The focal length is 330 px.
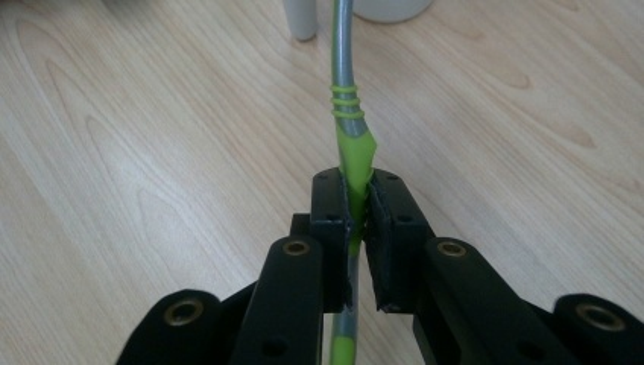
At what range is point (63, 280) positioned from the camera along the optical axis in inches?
7.19

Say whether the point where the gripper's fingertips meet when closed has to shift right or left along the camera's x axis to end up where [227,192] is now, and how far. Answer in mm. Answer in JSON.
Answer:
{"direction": "left", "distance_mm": 64}

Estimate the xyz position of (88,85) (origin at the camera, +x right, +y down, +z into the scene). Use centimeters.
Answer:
(-14.7, -6.1, 20.7)

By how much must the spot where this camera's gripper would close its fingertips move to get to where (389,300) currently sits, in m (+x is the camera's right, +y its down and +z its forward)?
(0.008, 0.022, -0.032)

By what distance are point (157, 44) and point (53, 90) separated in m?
0.070

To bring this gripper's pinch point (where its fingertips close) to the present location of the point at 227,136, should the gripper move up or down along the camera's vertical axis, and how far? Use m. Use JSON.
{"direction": "up", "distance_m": 0.034}

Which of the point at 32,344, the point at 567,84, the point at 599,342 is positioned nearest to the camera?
the point at 599,342

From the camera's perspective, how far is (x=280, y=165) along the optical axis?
0.195 meters

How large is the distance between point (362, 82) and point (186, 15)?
125mm

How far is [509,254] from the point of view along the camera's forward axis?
182 mm

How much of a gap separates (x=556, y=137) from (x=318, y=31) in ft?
0.526

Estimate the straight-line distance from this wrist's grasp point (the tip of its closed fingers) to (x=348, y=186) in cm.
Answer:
1.6

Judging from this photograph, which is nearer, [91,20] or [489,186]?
[489,186]

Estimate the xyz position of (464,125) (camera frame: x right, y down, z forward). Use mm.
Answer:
(86, -34, 198)

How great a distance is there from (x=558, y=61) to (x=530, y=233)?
0.111 meters

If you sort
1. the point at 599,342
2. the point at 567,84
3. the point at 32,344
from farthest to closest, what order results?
1. the point at 567,84
2. the point at 32,344
3. the point at 599,342

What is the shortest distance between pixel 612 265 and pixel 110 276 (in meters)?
0.278

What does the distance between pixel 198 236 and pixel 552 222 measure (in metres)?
0.200

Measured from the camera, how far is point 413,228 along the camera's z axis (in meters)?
0.076

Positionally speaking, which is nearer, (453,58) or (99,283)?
(99,283)

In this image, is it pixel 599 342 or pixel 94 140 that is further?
pixel 94 140

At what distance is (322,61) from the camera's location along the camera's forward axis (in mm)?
208

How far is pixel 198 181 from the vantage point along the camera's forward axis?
0.193m

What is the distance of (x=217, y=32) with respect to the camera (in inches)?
8.47

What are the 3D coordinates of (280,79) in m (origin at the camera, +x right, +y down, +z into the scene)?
(-0.026, -0.064, 0.206)

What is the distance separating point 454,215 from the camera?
18.7 cm

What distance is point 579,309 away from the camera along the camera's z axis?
0.185 feet
